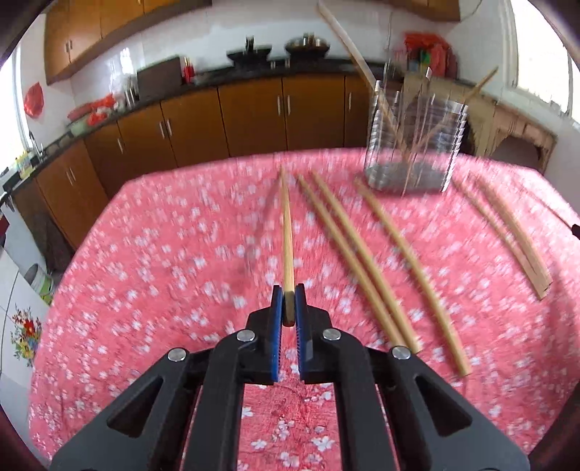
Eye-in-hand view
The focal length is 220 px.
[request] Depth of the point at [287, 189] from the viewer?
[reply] 27.4 cm.
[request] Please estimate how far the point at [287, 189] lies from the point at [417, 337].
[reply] 21.6 cm.
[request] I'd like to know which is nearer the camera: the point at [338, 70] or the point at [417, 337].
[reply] The point at [417, 337].
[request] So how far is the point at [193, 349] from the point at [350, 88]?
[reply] 139.1 cm.
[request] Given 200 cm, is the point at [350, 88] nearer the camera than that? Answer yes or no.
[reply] Yes.
